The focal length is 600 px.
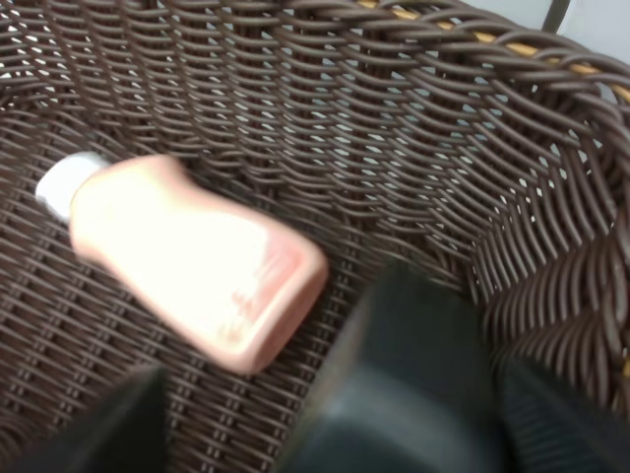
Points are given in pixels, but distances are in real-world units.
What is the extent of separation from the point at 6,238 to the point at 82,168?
57mm

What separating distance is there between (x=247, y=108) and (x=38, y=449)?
17.4cm

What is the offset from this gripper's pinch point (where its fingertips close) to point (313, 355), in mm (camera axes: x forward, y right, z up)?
(121, -4, -17)

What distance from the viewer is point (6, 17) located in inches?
10.15

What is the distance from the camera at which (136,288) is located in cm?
21.5

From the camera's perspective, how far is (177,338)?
0.246m

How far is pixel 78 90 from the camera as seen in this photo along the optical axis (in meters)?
0.274

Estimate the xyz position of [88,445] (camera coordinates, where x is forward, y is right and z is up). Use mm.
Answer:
(88, -33, -30)

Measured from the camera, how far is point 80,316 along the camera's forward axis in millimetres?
251

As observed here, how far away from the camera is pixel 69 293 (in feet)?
0.837

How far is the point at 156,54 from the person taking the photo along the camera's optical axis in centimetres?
23.5

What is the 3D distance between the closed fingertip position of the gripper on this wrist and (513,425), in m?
0.035

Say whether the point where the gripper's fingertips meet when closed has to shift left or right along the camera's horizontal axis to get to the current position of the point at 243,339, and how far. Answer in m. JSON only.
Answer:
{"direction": "left", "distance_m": 0.027}

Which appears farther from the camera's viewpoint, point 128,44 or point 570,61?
point 128,44

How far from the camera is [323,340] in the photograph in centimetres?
24.3

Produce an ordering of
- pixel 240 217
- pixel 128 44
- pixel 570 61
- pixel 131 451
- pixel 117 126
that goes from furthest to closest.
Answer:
pixel 117 126
pixel 128 44
pixel 240 217
pixel 570 61
pixel 131 451

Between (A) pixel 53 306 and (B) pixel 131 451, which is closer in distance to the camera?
(B) pixel 131 451

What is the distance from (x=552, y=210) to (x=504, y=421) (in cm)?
9.5

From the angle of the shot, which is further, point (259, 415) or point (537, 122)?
point (259, 415)

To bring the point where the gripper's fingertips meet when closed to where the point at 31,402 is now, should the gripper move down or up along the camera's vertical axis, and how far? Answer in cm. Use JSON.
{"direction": "down", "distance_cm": 3.5}

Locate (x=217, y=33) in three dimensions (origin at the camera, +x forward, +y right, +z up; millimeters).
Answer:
(215, -36, 73)

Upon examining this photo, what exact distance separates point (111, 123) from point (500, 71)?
0.179 metres

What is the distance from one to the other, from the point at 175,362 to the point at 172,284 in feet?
0.164

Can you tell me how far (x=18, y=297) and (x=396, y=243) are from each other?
161mm

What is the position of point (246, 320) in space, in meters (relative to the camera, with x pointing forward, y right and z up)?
(0.198, -0.023, -0.027)

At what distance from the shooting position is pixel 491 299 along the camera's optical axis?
23.2cm

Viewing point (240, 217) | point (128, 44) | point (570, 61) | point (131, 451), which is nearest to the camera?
point (131, 451)
